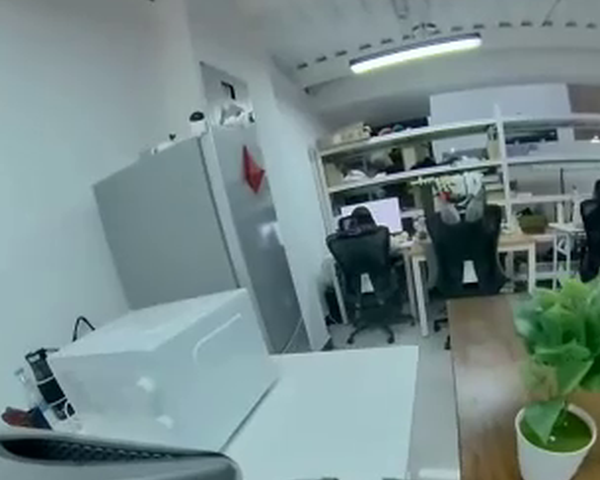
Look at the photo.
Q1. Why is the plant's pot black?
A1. It isn't; the pot is white.

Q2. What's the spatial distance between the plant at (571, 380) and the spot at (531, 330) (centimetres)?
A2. 7.8 cm

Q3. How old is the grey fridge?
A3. I can't tell the fridge's age from the photo.

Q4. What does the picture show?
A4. A tilted view of an office with a grey fridge, a white boxy object, a potted plant, and black office chairs by desks and shelves.

